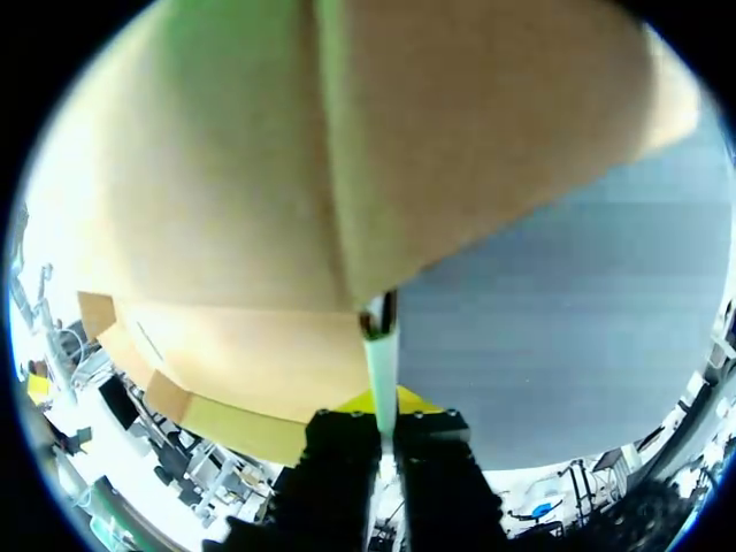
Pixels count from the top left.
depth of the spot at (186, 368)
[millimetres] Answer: Looks like 137 mm.
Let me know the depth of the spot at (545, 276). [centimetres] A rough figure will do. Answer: The depth is 13 cm.
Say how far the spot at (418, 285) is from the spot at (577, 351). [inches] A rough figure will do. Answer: Estimated: 5 in.
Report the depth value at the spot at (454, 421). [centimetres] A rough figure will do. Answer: 7 cm or so.
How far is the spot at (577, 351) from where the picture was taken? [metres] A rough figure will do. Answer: 0.14 m, roughly.
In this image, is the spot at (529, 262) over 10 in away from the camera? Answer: No
